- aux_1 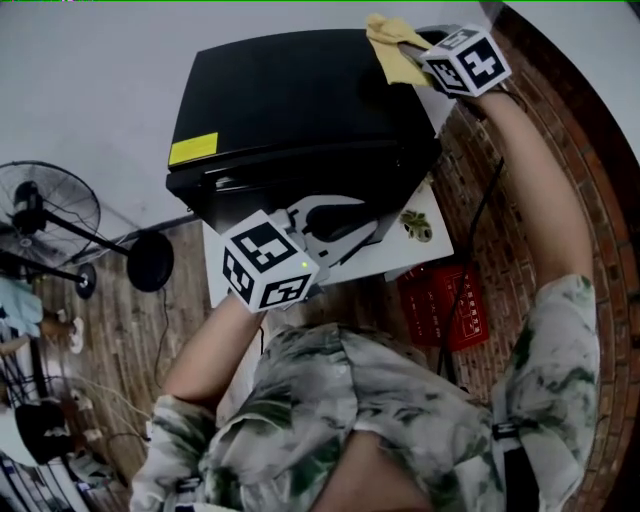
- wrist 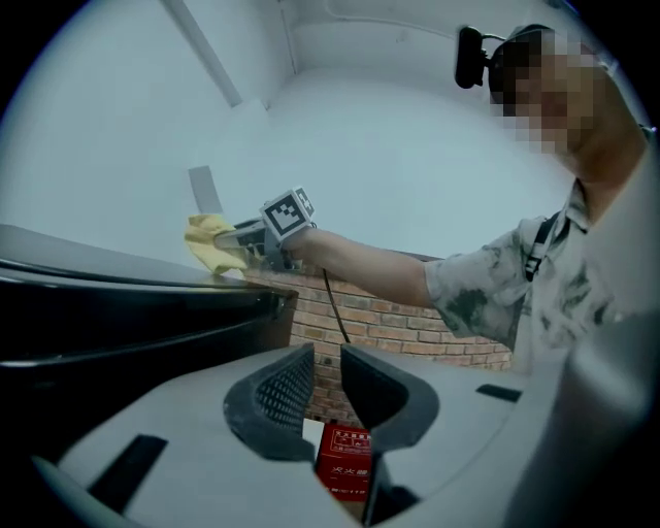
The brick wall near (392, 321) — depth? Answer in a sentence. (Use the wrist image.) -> The brick wall near (392, 321) sits about 64.4 centimetres away.
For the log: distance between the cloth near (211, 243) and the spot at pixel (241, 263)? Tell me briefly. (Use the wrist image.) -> 7.5 centimetres or so.
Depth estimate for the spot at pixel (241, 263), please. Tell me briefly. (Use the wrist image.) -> About 29.8 centimetres from the camera.
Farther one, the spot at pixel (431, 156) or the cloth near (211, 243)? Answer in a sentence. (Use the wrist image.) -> I'd go with the spot at pixel (431, 156).
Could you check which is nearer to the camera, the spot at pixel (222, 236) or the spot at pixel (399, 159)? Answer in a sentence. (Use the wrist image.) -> The nearer one is the spot at pixel (222, 236).
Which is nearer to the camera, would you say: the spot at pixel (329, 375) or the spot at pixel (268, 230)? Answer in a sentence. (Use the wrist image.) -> The spot at pixel (268, 230) is nearer.
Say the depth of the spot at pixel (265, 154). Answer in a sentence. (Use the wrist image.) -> The depth is 73.4 centimetres.
